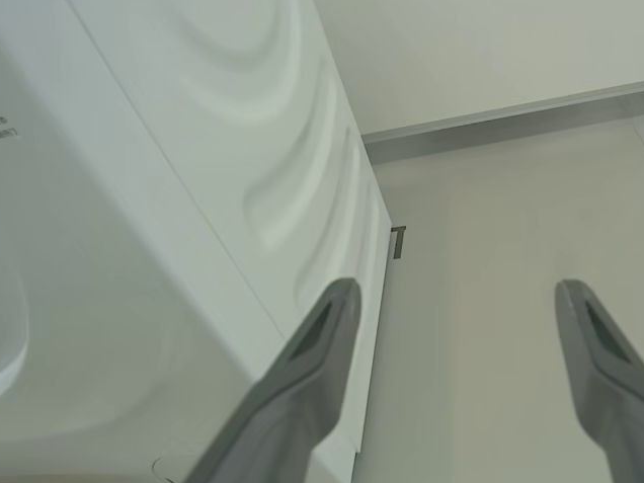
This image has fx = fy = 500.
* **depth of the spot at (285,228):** 0.481 meters
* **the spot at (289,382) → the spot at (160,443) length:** 0.431 meters
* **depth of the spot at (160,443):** 0.465 meters
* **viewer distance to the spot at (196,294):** 0.344 meters
